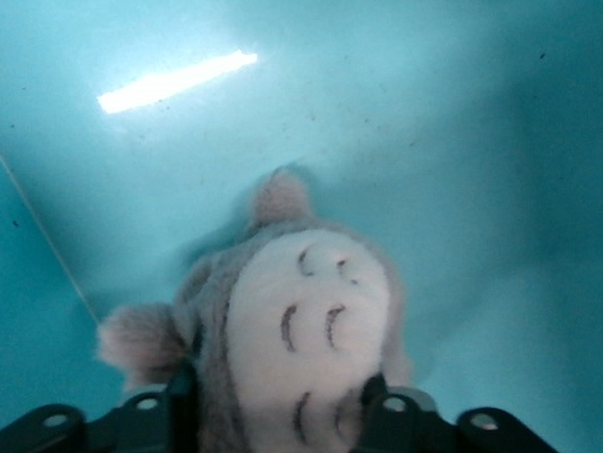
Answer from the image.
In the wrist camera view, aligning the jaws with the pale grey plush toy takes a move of 0.003 meters right and 0.032 meters up.
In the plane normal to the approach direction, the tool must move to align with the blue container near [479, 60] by 0.067 meters right and 0.107 meters up.
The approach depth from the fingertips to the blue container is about 0.014 meters.
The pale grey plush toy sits 0.132 meters from the camera.
